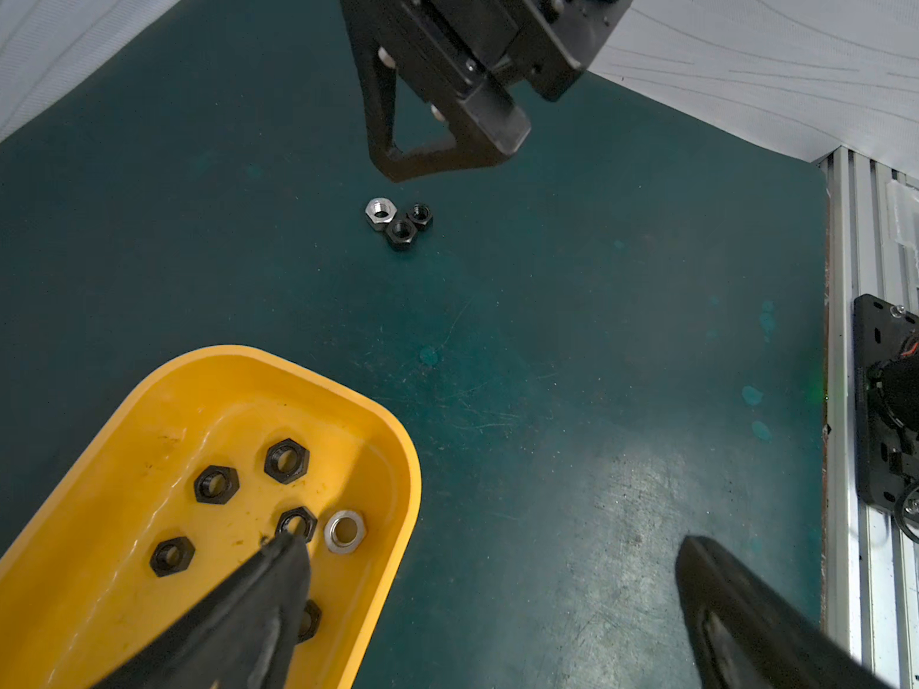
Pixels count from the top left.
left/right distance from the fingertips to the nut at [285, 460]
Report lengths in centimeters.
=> 13.7 centimeters to the left.
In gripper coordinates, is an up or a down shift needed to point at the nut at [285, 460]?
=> You'd move down.
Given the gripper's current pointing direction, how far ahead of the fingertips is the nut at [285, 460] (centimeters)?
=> 13.6 centimeters ahead.
